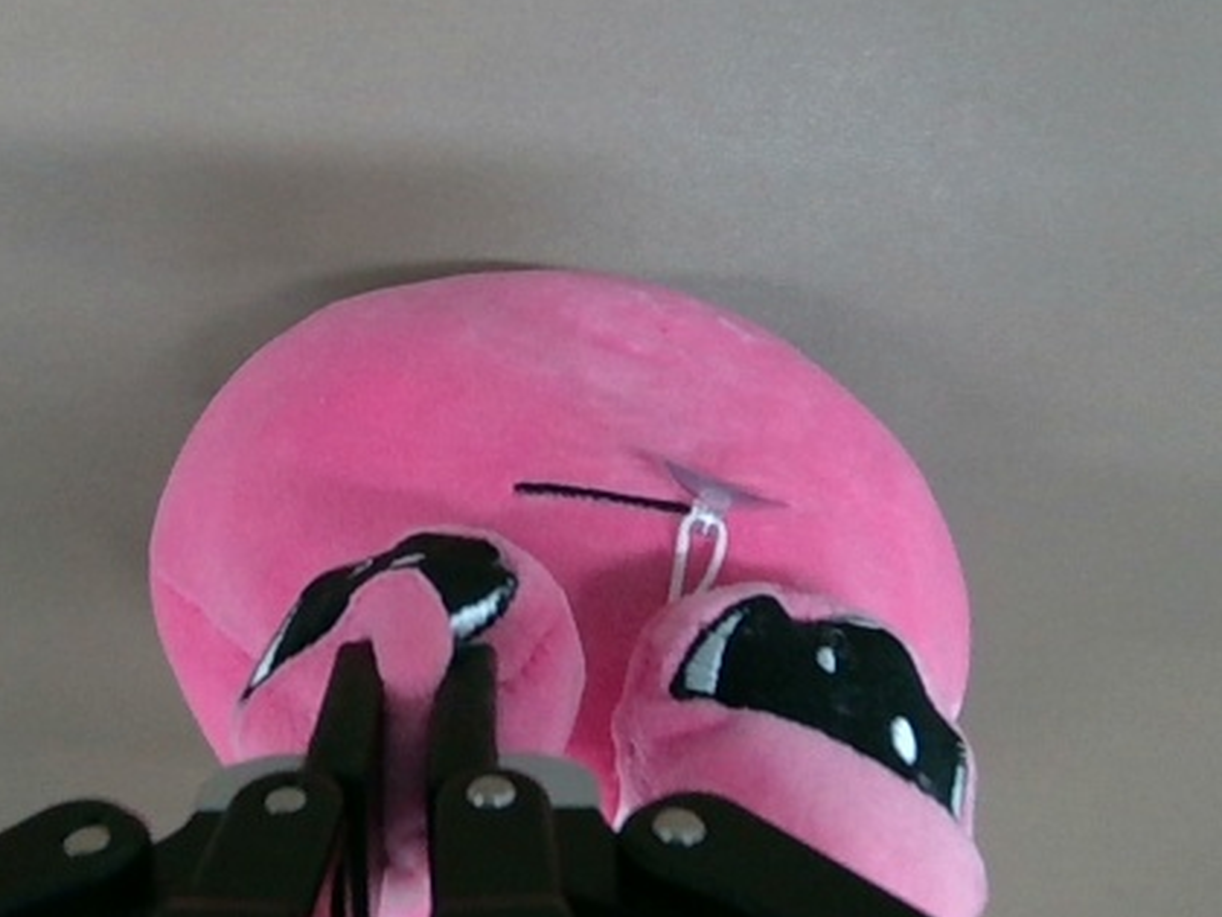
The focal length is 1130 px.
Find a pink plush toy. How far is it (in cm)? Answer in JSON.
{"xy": [594, 478], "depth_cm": 22.9}
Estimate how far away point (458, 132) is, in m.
0.318
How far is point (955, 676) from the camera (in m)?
0.250
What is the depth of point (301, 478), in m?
0.234
